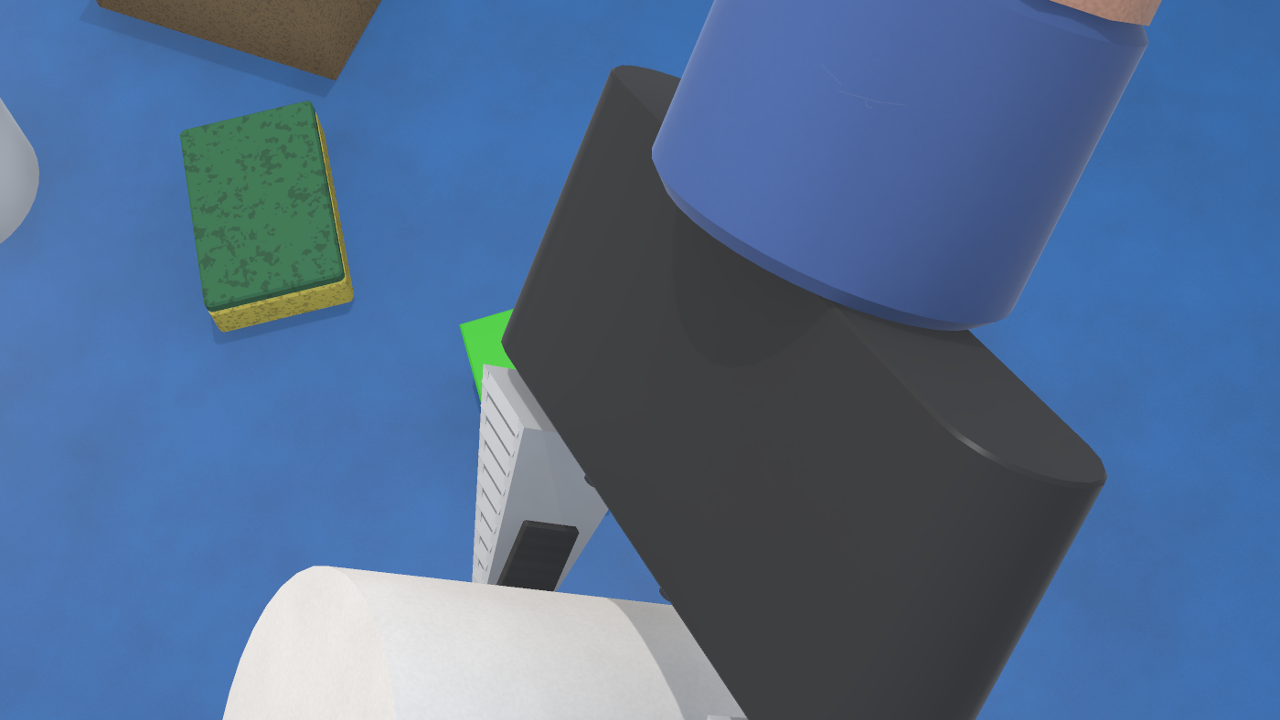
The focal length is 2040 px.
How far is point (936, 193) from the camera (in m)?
0.293
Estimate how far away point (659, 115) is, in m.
0.357
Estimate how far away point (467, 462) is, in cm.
80.8
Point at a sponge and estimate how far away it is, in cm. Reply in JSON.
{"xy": [265, 217], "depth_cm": 83.9}
